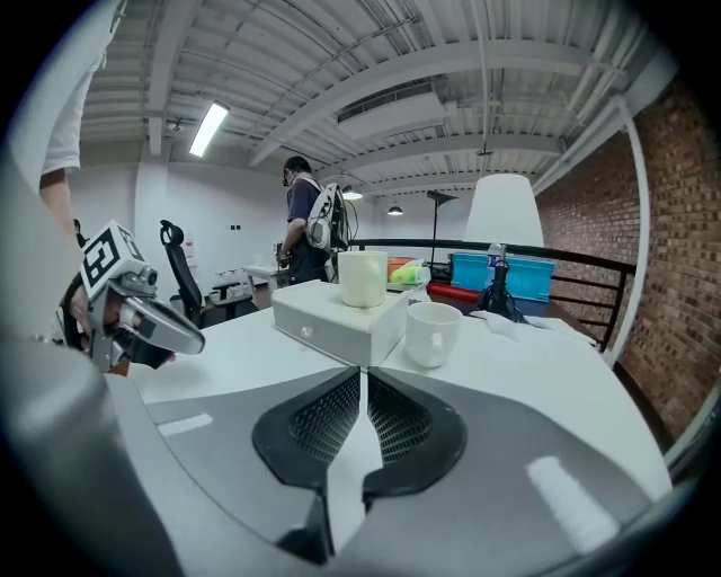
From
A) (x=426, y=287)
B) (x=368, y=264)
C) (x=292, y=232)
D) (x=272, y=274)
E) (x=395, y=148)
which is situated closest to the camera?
(x=368, y=264)

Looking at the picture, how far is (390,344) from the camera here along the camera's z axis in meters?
0.26

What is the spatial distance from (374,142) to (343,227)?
3.11m

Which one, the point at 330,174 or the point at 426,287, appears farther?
the point at 330,174

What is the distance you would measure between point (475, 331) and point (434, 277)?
1.936 ft

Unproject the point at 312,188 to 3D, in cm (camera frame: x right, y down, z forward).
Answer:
(-31.9, -61.5, 97.8)

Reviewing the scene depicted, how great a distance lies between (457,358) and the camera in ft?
0.79

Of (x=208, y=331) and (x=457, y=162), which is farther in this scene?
(x=457, y=162)

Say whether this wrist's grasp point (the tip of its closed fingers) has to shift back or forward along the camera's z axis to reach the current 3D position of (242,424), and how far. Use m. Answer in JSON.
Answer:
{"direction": "back", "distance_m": 0.065}

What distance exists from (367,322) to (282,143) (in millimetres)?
3468

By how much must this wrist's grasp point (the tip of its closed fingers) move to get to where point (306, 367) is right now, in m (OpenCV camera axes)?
(-0.076, 0.070, 0.126)

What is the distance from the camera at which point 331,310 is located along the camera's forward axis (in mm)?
264

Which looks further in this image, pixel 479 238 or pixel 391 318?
pixel 479 238

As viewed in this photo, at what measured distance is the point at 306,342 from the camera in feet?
0.93

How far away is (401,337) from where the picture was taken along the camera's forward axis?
1.008 feet

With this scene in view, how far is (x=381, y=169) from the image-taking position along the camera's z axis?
4019 millimetres

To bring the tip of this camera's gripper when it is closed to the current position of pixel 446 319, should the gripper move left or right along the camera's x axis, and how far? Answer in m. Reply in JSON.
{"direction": "right", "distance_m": 0.138}

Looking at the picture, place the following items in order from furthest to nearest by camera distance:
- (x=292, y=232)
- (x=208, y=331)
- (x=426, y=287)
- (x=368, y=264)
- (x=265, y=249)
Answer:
(x=265, y=249) → (x=292, y=232) → (x=426, y=287) → (x=208, y=331) → (x=368, y=264)

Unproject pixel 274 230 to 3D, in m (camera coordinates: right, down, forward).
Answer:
(-2.080, -1.290, 3.650)

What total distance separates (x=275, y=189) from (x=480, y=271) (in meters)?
4.44

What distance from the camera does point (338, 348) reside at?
9.52 inches

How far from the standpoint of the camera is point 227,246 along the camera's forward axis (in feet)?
9.36

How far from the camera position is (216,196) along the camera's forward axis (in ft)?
8.17

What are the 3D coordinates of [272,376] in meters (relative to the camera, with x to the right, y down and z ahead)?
(-0.129, 0.131, 0.208)

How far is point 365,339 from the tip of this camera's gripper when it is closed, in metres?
0.11

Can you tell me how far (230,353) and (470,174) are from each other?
18.248 feet

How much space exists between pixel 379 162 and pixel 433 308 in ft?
13.34
